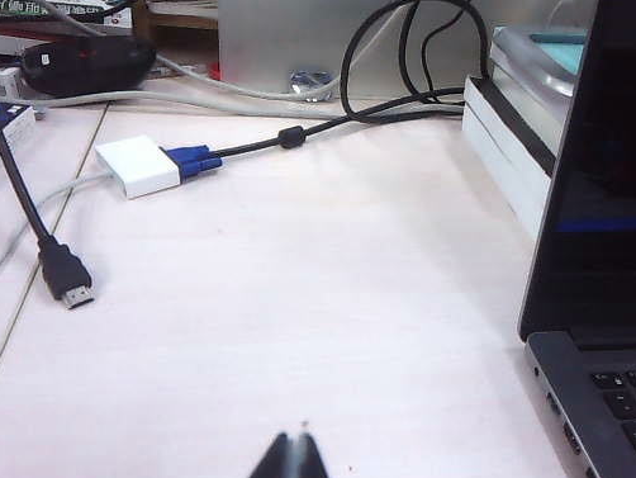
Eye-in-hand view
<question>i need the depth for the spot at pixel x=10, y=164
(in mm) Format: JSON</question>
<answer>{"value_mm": 357}</answer>
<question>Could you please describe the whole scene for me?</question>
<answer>A pale work surface has a partly visible laptop on the right and several cables towards the back and left. A blue plug is connected to a small white adapter, and a black cable with a metal-tipped plug lies on the left. A stack of items stands behind the laptop, and the dark tips of a gripper show at the bottom edge.</answer>
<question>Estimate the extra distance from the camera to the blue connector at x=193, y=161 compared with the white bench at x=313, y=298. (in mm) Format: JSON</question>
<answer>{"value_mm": 88}</answer>
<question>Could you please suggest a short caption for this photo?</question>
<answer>Cables and a laptop on a desk</answer>
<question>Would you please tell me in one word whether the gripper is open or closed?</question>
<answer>Closed</answer>
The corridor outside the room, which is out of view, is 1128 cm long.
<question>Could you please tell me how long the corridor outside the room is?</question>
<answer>1128 cm</answer>
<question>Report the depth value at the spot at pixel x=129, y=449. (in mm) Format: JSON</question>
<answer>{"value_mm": 250}</answer>
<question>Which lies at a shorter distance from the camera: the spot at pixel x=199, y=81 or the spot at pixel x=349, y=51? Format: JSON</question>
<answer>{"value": "spot at pixel x=349, y=51"}</answer>
